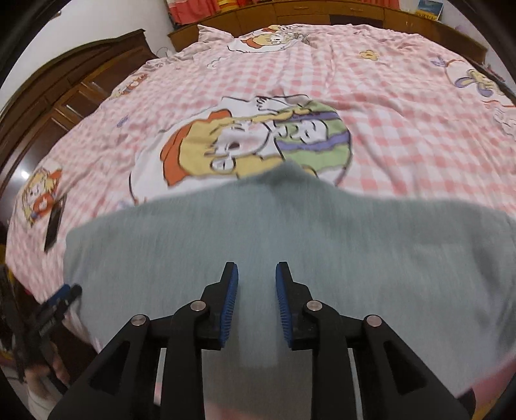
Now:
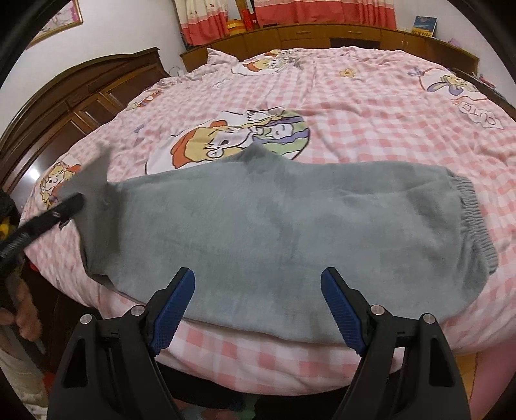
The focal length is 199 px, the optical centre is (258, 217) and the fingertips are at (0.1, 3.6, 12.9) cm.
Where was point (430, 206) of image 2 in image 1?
[491, 267]
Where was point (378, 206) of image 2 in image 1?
[446, 267]
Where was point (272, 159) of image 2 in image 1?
[313, 188]
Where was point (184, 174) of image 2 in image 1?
[189, 205]
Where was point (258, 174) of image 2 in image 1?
[295, 212]
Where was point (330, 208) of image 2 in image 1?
[398, 272]
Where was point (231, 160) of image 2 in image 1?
[251, 183]
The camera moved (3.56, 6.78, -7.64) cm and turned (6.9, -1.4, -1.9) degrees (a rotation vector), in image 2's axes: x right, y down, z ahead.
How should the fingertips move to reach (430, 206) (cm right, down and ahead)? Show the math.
Same point in image 1: (491, 267)
Lens distortion: too large to triangulate
Estimated depth ≈ 13.9 cm
Right of the camera ≈ 16.6 cm
Down from the camera ≈ -1.1 cm
From the fingertips = (right, down, depth) - fingertips = (16.6, -1.1, 13.9) - (0.1, 3.6, 12.9) = (16.5, -4.7, 1.0) cm
Between the fingers? no
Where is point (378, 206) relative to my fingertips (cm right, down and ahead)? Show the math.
Same point in image 1: (446, 267)
Lens distortion: too large to triangulate
Estimated depth ≈ 16.9 cm
Right of the camera ≈ 11.7 cm
Down from the camera ≈ -1.1 cm
From the fingertips = (right, down, depth) - fingertips = (11.7, -1.1, 16.9) - (0.1, 3.6, 12.9) = (11.6, -4.7, 4.0) cm
Between the fingers? no
